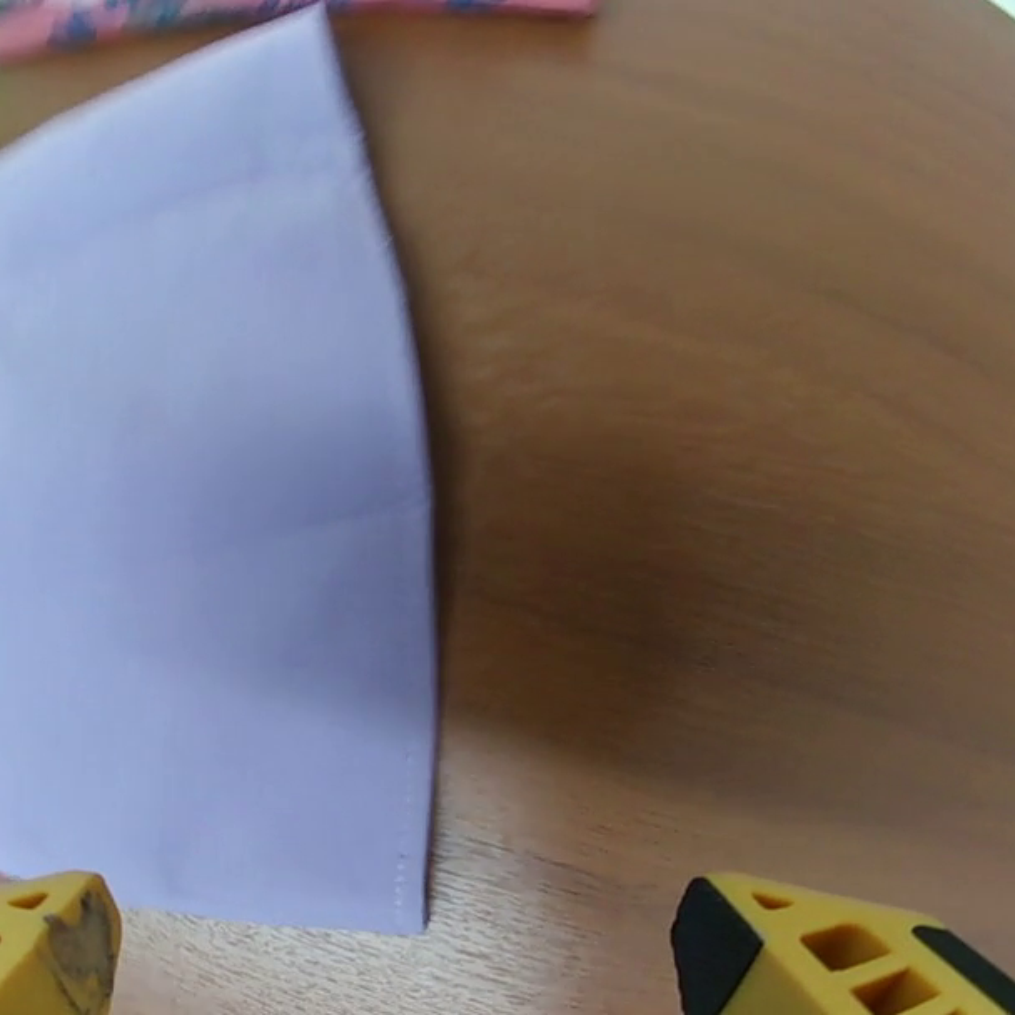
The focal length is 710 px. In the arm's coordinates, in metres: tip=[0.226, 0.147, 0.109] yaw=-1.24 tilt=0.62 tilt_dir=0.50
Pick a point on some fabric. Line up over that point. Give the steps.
Fabric: at (102, 615)
Going straight down, the gripper lands at: (467, 778)
Gap right in the image ≈ -0.112 m
Gap up in the image ≈ 0.045 m
Image right, in the arm's axes = (cos(yaw), sin(yaw)) = (cos(-1.24), sin(-1.24)) = (0.325, -0.946)
Image up, in the arm's axes = (-sin(yaw), cos(yaw)) = (0.946, 0.325)
Move = gap right × image right + gap up × image up = -0.112 × (0.325, -0.946) + 0.045 × (0.946, 0.325) = (0.006, 0.121) m
New position = tip + move = (0.226, 0.147) + (0.006, 0.121) = (0.232, 0.268) m
Length of the move = √(0.006² + 0.121²) = 0.121 m
Lined up before the move (within 0.02 m)? 0.121 ≥ 0.02, so no
